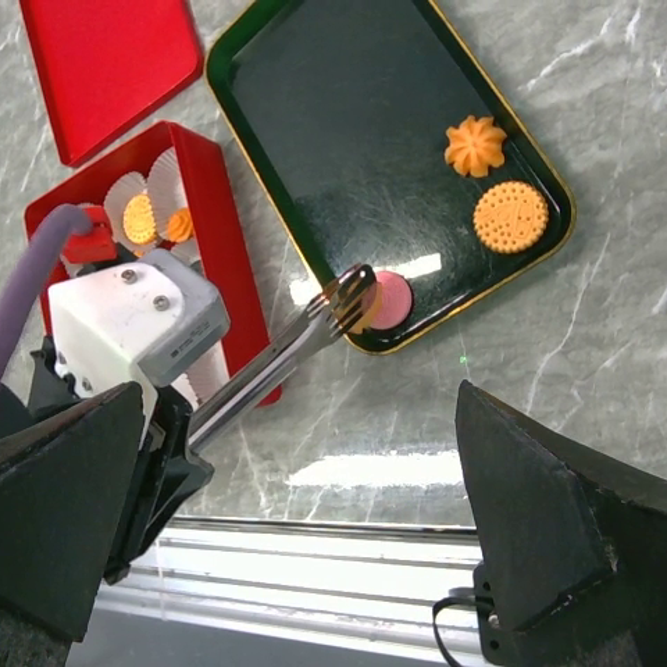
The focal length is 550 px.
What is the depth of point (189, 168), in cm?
44.4
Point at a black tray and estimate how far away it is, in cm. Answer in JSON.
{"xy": [342, 93], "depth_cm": 43.9}
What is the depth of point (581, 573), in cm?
7.7
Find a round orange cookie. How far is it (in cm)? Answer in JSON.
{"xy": [513, 209], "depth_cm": 36.6}
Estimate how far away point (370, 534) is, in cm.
42.8
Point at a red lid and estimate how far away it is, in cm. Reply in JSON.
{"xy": [114, 59], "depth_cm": 55.9}
